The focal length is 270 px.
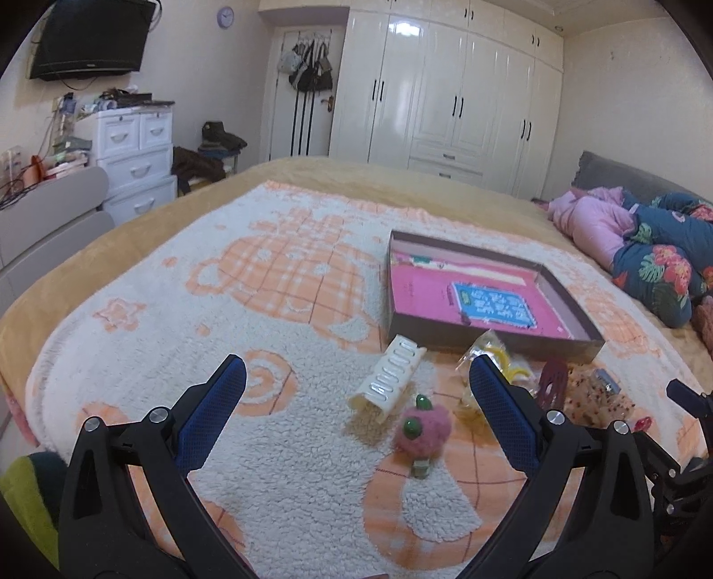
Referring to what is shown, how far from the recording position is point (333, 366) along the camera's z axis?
0.728 ft

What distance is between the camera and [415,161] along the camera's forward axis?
8.167 feet

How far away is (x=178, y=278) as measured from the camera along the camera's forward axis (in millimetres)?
290

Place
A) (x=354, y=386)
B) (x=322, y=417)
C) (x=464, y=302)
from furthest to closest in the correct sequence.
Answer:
1. (x=464, y=302)
2. (x=354, y=386)
3. (x=322, y=417)

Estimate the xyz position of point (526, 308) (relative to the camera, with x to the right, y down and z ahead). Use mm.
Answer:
(254, 37, 353)

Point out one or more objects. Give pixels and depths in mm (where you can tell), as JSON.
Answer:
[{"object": "grey sofa", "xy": [49, 223]}, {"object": "pink pompom clip", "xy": [423, 429], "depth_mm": 150}, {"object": "shallow brown box", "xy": [512, 342], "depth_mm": 246}, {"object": "white hair clip", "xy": [392, 374], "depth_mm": 181}]

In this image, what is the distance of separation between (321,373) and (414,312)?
0.144 metres

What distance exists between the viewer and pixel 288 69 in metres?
2.417

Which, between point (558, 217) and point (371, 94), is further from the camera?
point (371, 94)

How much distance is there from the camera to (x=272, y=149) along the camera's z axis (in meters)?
3.013

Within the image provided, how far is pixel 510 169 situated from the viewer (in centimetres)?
236.6

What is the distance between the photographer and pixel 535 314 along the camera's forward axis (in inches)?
13.54

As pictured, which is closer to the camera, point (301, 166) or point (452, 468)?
point (452, 468)

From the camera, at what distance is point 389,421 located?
181 mm

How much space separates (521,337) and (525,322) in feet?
0.336

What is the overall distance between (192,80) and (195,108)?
251 mm

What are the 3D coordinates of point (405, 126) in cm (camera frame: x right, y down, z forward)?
(47.6, -152.3, 232.2)

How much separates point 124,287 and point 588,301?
76.1cm
